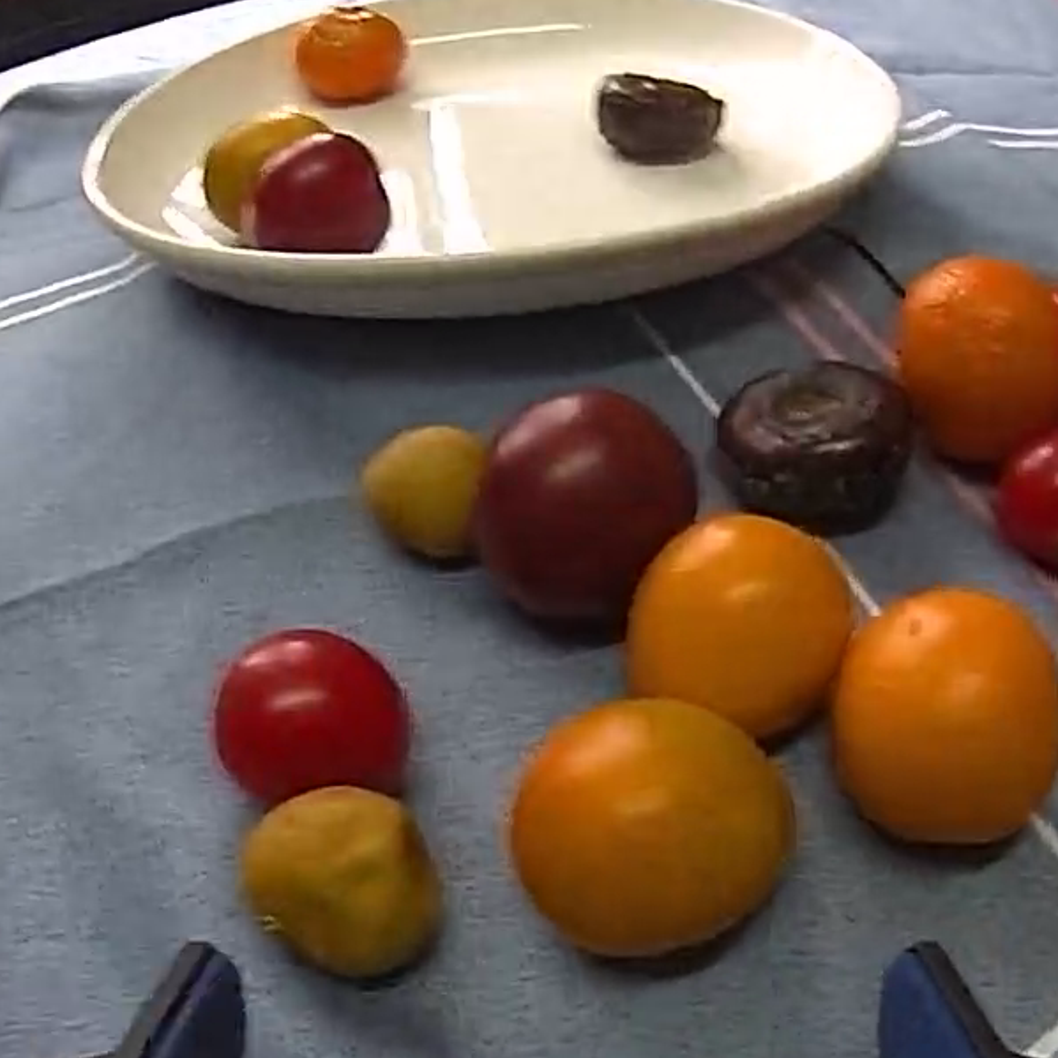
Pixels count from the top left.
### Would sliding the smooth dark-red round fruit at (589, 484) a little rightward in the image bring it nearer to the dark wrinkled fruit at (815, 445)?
Yes.

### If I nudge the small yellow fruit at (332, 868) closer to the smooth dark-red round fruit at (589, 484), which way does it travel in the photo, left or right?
Right.

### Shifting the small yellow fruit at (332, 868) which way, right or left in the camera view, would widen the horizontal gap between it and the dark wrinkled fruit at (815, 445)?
Left.

